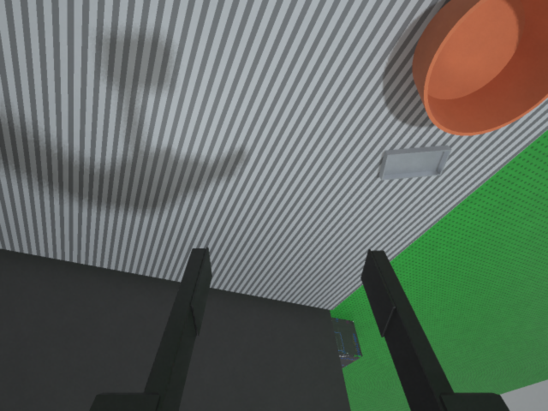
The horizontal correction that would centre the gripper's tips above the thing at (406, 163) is 0.203 m.
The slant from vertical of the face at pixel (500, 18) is 90 degrees.
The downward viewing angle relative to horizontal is 47 degrees.
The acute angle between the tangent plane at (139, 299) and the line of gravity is 0 degrees.
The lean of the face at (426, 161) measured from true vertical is 90 degrees.
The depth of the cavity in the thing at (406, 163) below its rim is 0.008 m.
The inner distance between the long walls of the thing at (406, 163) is 0.034 m.
